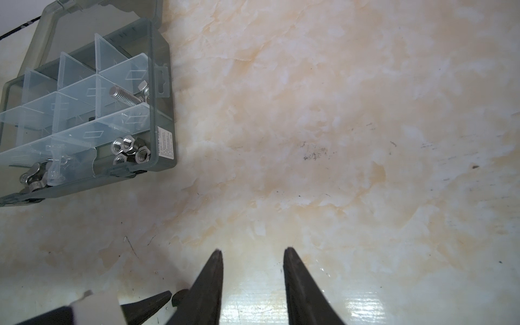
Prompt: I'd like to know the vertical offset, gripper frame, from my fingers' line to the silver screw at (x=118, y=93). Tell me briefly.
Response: A correction of 4.8 centimeters up.

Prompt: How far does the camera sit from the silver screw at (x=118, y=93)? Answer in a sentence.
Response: It's 23.4 centimeters away.

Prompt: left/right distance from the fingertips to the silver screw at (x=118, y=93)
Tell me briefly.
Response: Best guess: 17.0 centimeters to the left.

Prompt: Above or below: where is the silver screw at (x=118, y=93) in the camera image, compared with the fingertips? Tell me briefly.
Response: In the camera image, the silver screw at (x=118, y=93) is above the fingertips.

